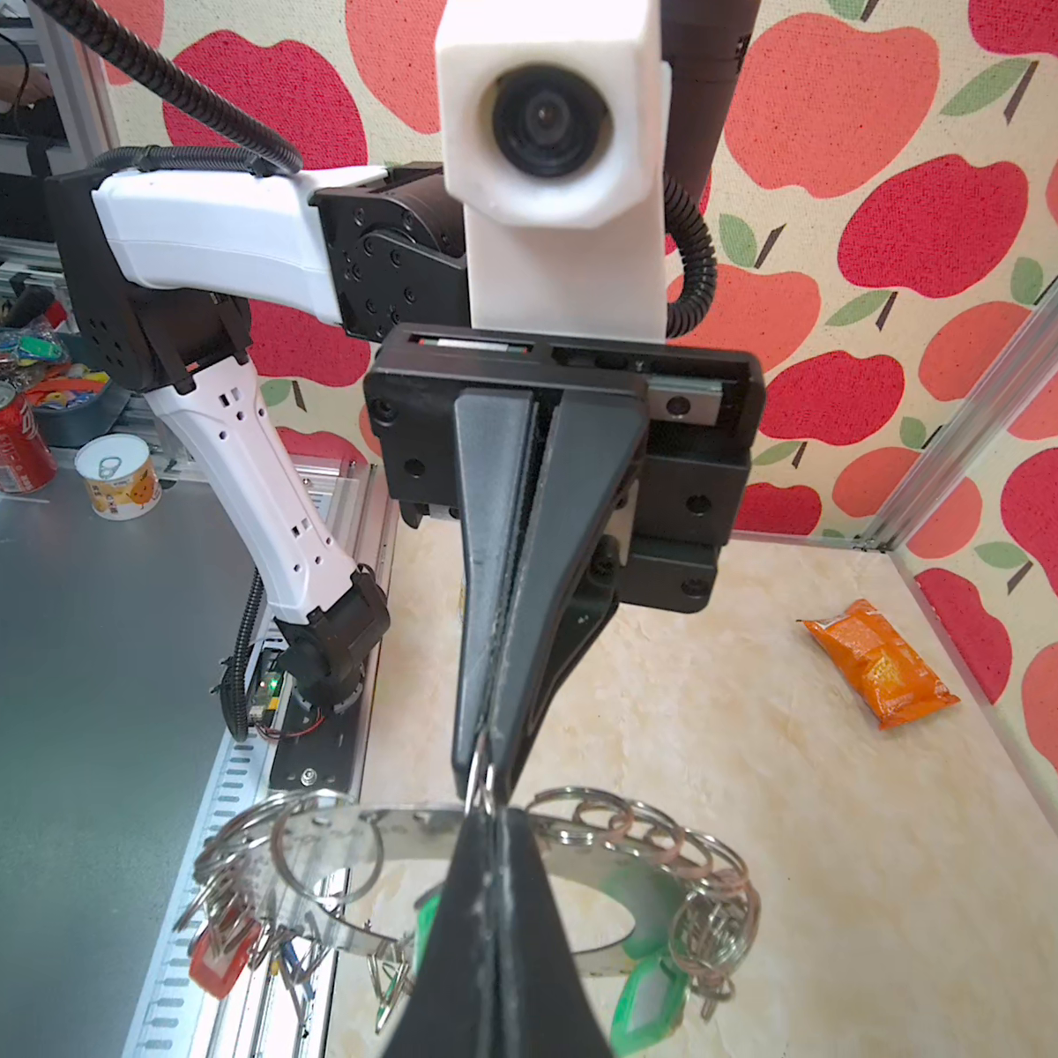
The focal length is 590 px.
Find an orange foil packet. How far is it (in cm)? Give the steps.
Position in the image: (879, 663)
Edge pixels: (850, 684), (906, 641)
Apparent size = √((906 − 850)² + (684 − 641)²) = 71 px
Actual size ≈ 8.4 cm
Distance = focal length × actual size ÷ apparent size = 590 × 8.4 ÷ 71 = 69.8 cm
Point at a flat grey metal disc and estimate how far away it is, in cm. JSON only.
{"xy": [370, 825], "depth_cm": 11.1}
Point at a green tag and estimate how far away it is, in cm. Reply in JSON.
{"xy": [640, 994], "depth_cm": 13.4}
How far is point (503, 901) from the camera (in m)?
0.07
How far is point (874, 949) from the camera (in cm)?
50.9
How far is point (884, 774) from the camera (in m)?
0.62
